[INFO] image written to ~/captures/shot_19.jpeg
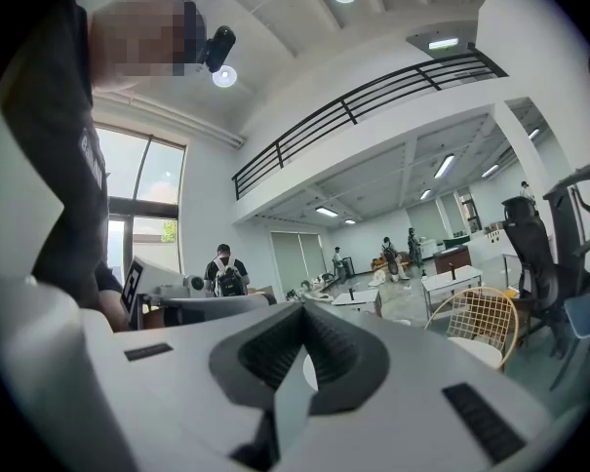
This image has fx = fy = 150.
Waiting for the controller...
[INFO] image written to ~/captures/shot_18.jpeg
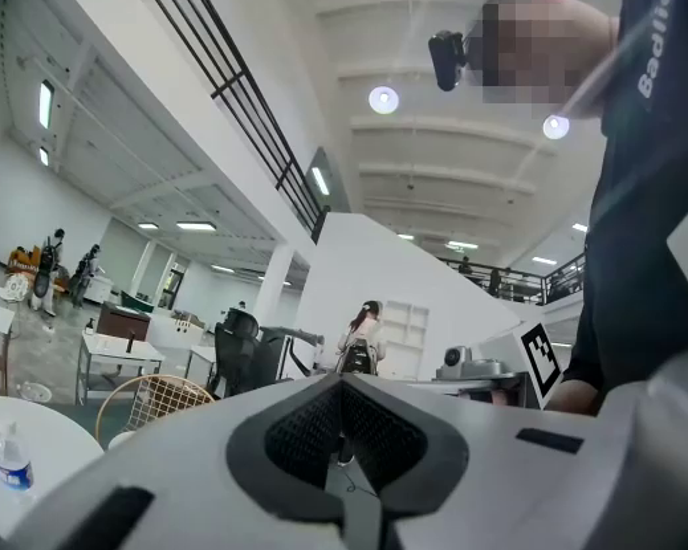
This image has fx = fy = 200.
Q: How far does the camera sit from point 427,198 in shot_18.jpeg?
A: 19.5 feet.
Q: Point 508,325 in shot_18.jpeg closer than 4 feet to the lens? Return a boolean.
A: False
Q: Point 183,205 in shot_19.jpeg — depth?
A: 8.7 feet.
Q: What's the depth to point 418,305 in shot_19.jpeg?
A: 7.2 feet.
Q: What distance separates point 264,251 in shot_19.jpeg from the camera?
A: 13.4 feet.
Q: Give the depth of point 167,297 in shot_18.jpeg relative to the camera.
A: 18.1 feet.
